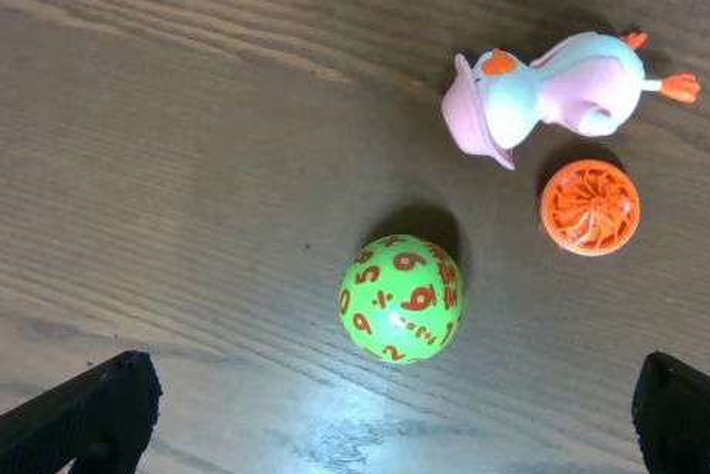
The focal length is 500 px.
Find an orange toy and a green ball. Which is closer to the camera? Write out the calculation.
Orange toy: at (590, 199), depth ≈ 26.9 cm
Green ball: at (402, 294), depth ≈ 23.5 cm
Comparison: 23.5 < 26.9
Answer: green ball
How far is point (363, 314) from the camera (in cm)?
24.0
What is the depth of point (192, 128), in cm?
32.0
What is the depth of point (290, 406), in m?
0.303
